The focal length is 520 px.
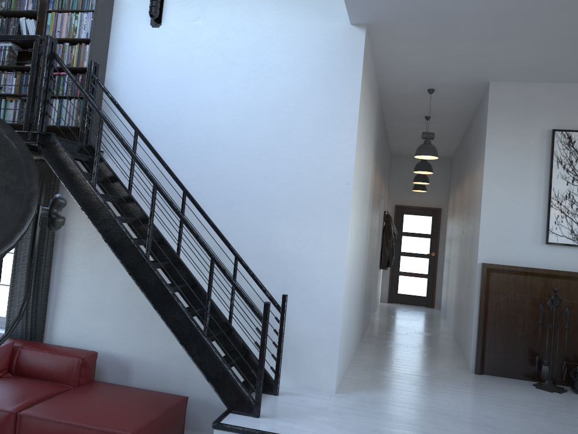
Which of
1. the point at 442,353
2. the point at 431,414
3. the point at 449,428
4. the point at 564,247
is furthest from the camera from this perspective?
the point at 442,353

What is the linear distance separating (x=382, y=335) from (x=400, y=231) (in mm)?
4436

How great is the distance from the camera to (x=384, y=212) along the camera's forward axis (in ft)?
33.5

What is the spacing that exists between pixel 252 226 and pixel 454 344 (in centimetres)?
411

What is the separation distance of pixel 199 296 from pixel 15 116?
2671 millimetres

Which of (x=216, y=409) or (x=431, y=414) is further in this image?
(x=216, y=409)

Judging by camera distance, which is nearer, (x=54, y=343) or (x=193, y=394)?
(x=193, y=394)

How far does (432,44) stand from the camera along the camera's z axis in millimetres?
4975

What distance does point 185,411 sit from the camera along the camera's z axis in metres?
4.71

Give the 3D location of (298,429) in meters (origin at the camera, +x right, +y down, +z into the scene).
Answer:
(0.06, 1.48, 3.68)

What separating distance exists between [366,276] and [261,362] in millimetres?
3548

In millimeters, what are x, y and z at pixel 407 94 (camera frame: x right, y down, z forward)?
(1568, -1614, 6764)

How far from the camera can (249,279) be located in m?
4.79

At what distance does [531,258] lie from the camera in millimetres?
5743

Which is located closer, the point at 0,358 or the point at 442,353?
the point at 0,358

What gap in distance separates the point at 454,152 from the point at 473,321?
18.1 ft

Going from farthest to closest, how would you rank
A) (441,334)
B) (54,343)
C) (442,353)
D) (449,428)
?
(441,334) → (442,353) → (54,343) → (449,428)

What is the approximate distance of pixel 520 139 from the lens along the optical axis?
5825 mm

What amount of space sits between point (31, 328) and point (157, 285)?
196cm

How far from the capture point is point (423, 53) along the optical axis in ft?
17.2

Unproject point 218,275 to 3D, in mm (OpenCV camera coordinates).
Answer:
(-657, 541, 4856)

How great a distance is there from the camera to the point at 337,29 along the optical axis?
4.71 meters

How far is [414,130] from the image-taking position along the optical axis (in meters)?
8.93
